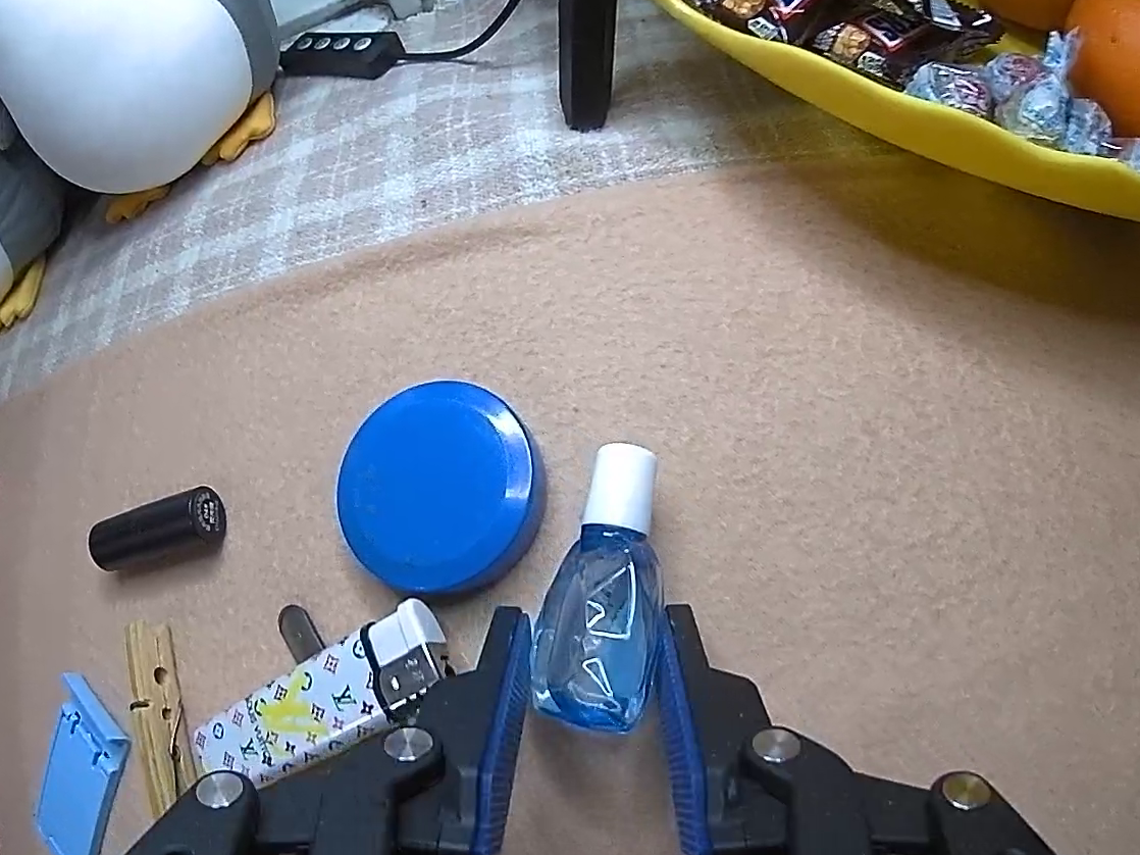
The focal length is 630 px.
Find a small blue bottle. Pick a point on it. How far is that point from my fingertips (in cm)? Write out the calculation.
Where the fingertips would meet: at (595, 636), depth ~ 12.9 cm
Small blue bottle: at (601, 633), depth ~ 11.8 cm
Forward = object depth - fingertip depth = 11.8 - 12.9 = -1.1 cm
Right of the fingertips ~ 0.1 cm
Down from the fingertips ~ -0.4 cm
Total distance = sqrt(forward**2 + right**2 + down**2) = sqrt((-1.1)**2 + 0.1**2 + (-0.4)**2) = 1.2 cm
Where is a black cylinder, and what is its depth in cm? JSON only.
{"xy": [157, 529], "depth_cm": 15.0}
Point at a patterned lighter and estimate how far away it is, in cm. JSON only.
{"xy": [328, 699], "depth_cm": 12.6}
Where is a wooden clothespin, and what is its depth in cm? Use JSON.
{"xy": [157, 714], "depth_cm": 13.7}
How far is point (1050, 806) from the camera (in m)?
0.102
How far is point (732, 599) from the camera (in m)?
0.133
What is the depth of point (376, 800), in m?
0.066
